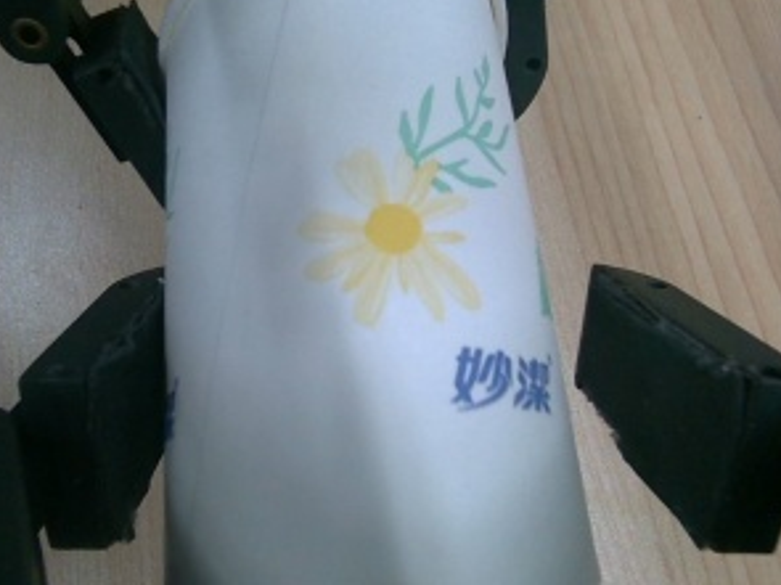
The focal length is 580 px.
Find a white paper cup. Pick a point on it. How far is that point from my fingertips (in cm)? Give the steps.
Where the fingertips would meet: pixel (378, 300), depth ~ 11.2 cm
White paper cup: pixel (374, 467), depth ~ 6.6 cm
Forward = object depth - fingertip depth = 6.6 - 11.2 = -4.6 cm
Right of the fingertips ~ -0.4 cm
Down from the fingertips ~ 1.6 cm
Distance = sqrt(forward**2 + right**2 + down**2) = sqrt((-4.6)**2 + (-0.4)**2 + 1.6**2) = 4.9 cm
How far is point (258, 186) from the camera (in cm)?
7.7
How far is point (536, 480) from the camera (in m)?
0.070
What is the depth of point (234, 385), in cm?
7.2
